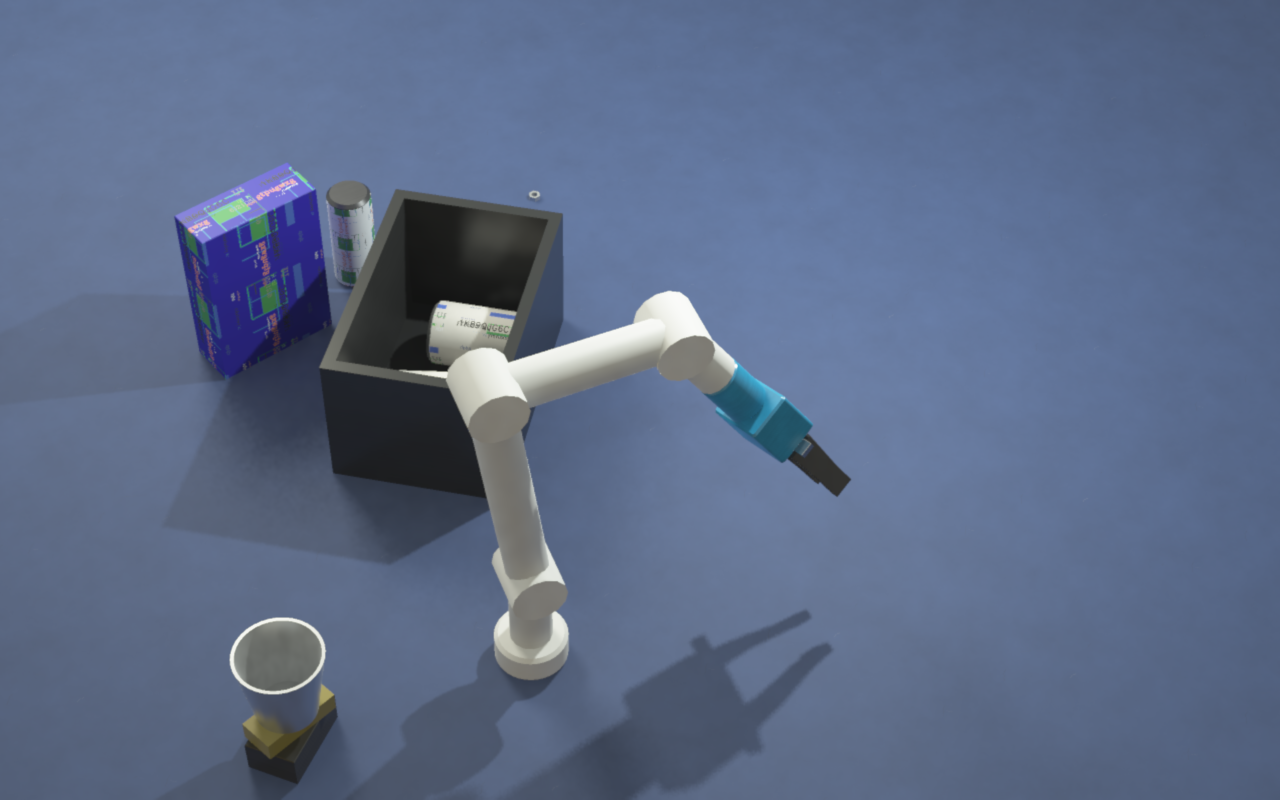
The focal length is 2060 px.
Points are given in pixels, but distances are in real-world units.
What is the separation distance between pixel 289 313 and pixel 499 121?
0.489m

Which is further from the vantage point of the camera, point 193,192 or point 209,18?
point 209,18

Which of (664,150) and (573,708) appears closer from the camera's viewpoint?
(573,708)

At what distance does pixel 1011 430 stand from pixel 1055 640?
11.95 inches

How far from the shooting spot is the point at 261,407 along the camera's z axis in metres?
2.398

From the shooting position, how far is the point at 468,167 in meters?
2.703

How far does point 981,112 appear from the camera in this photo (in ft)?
9.208

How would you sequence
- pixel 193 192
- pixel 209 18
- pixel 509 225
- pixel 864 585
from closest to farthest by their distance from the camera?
1. pixel 864 585
2. pixel 509 225
3. pixel 193 192
4. pixel 209 18

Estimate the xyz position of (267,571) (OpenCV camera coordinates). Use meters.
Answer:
(-0.403, 0.185, 2.230)

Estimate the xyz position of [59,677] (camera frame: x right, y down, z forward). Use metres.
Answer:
(-0.599, 0.286, 2.128)

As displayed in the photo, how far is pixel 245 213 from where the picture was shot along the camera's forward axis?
7.569 ft

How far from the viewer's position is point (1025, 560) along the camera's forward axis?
2.264 metres

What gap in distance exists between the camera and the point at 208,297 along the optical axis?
2.339m

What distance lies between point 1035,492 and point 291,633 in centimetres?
85.9

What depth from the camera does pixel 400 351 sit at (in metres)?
2.462

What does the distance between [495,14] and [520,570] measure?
1.160m

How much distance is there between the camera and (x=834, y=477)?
83.51 inches
